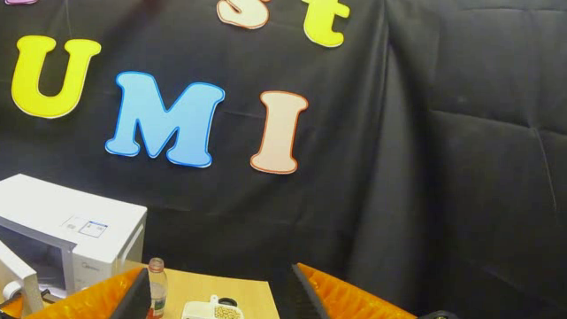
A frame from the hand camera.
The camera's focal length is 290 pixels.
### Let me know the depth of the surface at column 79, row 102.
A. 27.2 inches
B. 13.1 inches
A.

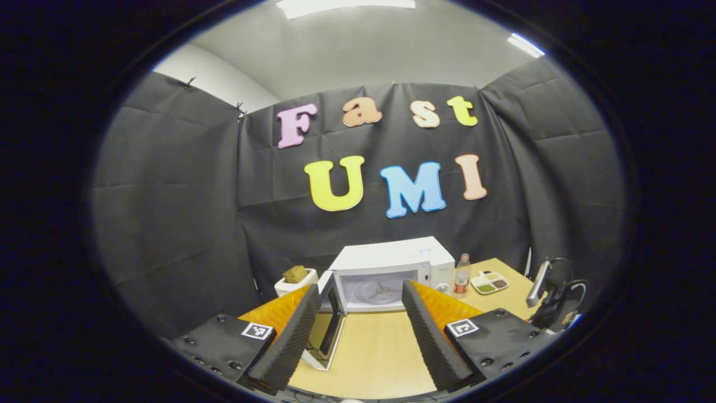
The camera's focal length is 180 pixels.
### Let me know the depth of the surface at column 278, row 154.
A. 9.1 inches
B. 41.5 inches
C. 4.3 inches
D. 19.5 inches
B.

